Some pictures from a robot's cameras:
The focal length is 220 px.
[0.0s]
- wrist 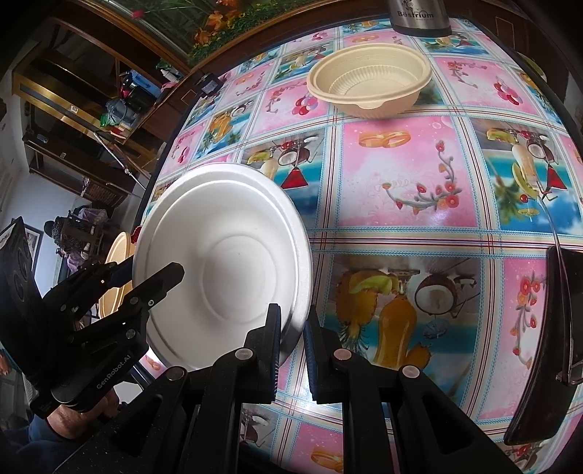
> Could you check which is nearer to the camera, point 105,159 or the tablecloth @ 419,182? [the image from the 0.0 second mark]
tablecloth @ 419,182
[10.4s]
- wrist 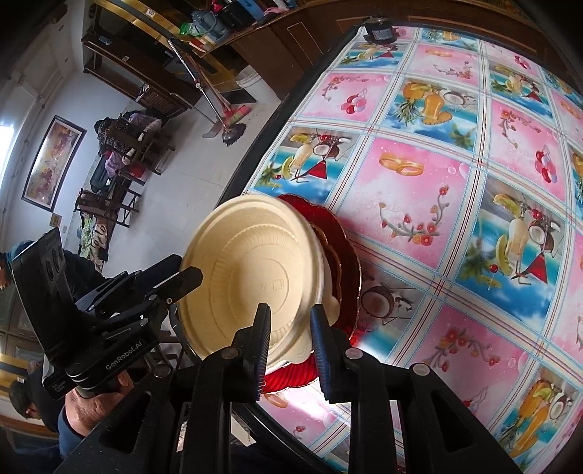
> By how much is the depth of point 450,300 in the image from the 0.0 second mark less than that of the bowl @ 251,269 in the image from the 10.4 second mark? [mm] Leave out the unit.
83
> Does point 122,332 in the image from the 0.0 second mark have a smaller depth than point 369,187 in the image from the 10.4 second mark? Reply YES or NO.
YES
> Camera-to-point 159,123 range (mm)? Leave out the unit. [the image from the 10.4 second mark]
2342
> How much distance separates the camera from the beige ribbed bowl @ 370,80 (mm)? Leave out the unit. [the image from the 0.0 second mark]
216
